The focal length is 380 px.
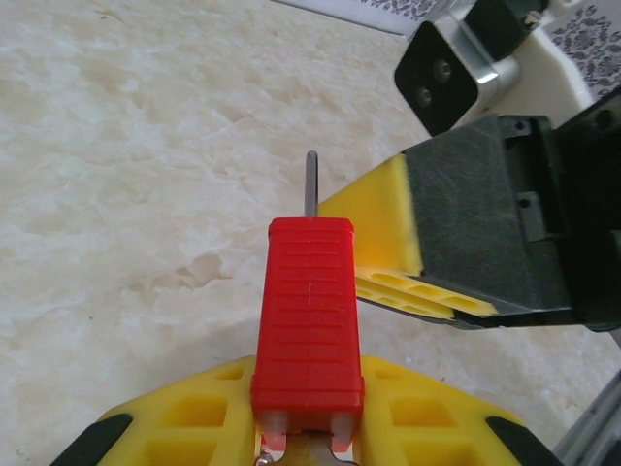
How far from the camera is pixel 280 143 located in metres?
0.436

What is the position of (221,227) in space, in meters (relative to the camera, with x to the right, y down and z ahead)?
(-0.073, -0.008, 0.340)

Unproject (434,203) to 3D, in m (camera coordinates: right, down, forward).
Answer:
(0.035, -0.009, 0.104)

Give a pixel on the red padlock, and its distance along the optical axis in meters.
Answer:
(308, 320), 0.075 meters

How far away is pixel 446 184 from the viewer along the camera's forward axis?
105mm

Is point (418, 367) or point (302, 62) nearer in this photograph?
point (418, 367)

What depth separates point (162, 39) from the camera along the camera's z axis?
428 millimetres

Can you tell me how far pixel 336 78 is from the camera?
0.572 metres

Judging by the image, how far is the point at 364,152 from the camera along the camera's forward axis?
1.662 feet

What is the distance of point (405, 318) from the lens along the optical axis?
1.282 ft

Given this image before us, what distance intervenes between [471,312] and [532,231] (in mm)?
30

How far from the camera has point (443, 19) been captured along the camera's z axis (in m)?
0.152

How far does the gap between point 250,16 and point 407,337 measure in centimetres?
48.4

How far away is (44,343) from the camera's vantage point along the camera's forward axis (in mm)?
234

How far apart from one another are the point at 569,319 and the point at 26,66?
1.377 feet

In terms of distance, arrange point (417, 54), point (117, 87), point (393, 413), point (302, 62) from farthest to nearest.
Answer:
point (302, 62), point (117, 87), point (417, 54), point (393, 413)

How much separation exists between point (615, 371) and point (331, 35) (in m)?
0.670

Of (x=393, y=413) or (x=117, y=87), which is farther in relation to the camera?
(x=117, y=87)
